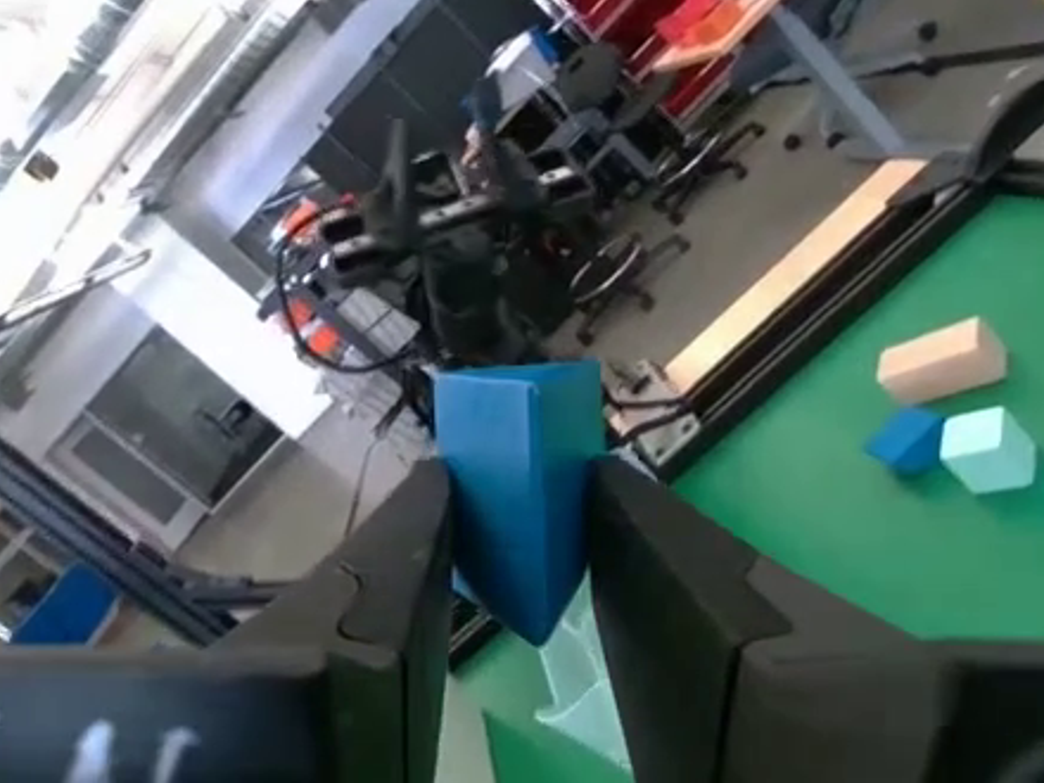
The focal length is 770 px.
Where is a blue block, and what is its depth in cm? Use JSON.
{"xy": [907, 442], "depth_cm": 44.1}
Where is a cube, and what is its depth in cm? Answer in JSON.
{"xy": [985, 442], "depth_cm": 37.7}
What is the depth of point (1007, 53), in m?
2.336
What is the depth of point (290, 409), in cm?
519.5
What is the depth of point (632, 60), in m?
3.346
